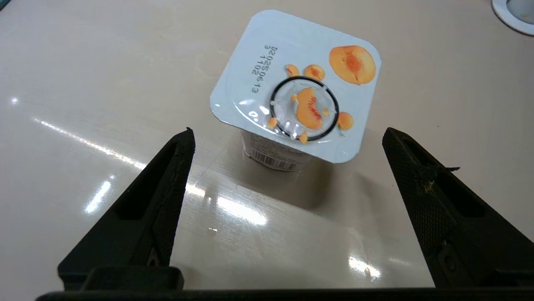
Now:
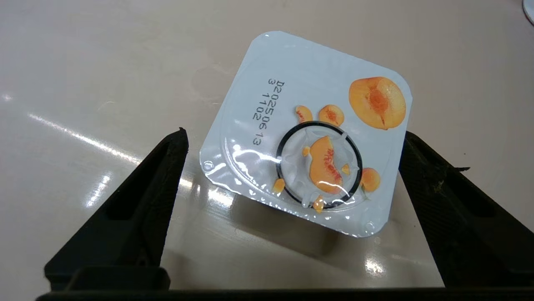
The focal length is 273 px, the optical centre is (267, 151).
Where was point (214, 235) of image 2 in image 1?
[217, 188]
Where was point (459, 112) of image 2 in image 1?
[432, 91]
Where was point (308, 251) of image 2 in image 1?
[298, 203]
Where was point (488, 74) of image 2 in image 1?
[458, 60]
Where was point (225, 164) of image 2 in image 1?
[230, 105]
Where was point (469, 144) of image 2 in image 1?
[440, 117]
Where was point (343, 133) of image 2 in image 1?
[323, 85]
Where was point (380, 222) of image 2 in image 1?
[353, 152]
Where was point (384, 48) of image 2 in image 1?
[367, 37]
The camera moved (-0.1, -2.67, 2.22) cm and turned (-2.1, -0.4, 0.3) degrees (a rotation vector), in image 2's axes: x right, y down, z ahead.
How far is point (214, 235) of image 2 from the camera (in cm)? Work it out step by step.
Same point in image 1: (217, 188)
Lens distortion: small
Without the rotation = (217, 188) rotated by (2.1, 0.4, -0.3) degrees = (219, 178)
Parallax in y = 178 - 235 = -57 px
Pixels from centre = 178 - 151 = 27 px
Depth = (focal length * move down - pixels from centre * move ahead) / parallax = (273 * (-2.67) - 27 * 2.22) / (-57) = (-728.91 - 59.94) / (-57) = -788.85 / (-57) = 13.8 cm
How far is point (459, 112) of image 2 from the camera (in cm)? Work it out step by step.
Same point in image 1: (432, 91)
Lens distortion: small
Without the rotation = (432, 91) rotated by (2.1, 0.4, -0.3) degrees = (436, 79)
Parallax in y = 79 - 112 = -33 px
Pixels from centre = 79 - 151 = -72 px
Depth = (focal length * move down - pixels from centre * move ahead) / parallax = (273 * (-2.67) - (-72) * 2.22) / (-33) = (-728.91 - (-159.84)) / (-33) = -569.07 / (-33) = 17.2 cm
